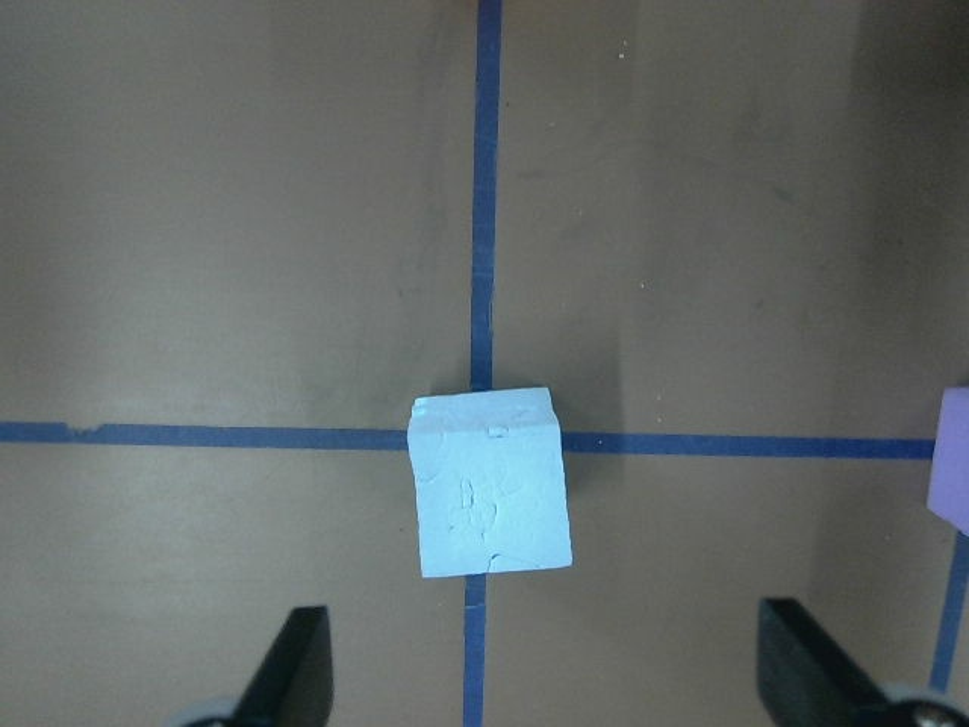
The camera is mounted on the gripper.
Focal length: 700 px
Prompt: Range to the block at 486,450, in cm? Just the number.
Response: 26.4

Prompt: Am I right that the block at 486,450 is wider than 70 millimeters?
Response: No

